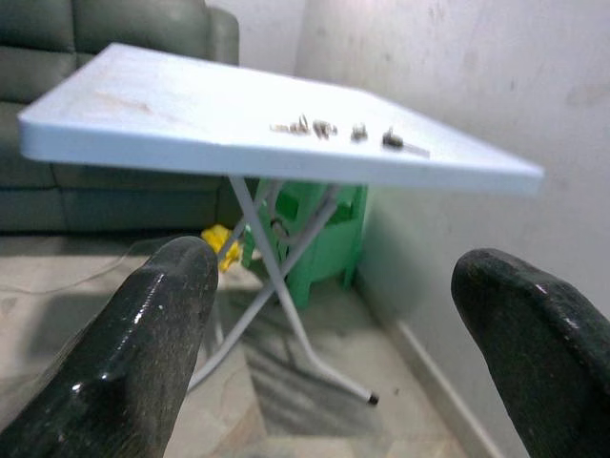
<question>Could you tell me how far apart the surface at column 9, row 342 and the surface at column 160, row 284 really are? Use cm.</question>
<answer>118.3</answer>
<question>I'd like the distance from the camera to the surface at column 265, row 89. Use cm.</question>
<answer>86.2</answer>
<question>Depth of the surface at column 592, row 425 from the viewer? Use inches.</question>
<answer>2.4</answer>
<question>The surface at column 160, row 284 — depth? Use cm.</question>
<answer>7.2</answer>
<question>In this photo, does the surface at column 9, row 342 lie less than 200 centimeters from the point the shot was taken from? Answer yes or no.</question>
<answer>yes</answer>
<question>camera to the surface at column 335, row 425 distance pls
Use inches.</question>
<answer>37.7</answer>
